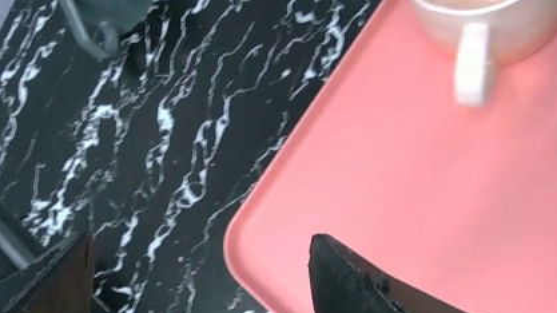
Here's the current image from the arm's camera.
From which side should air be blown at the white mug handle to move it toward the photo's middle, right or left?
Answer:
right
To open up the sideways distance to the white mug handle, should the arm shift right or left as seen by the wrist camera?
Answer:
left
